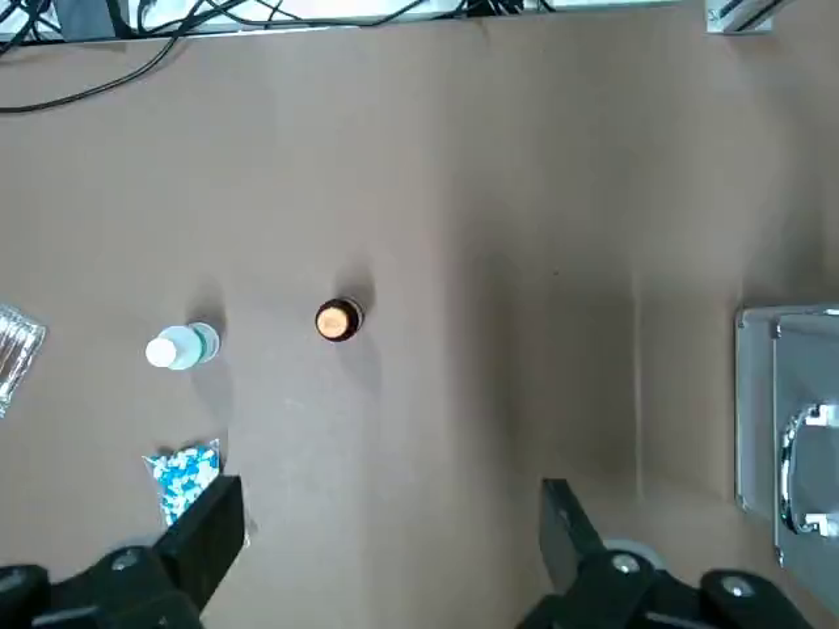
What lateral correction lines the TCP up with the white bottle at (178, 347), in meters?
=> Approximately 0.240 m to the left.
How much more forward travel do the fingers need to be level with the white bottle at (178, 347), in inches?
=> Approximately 13.6 in.
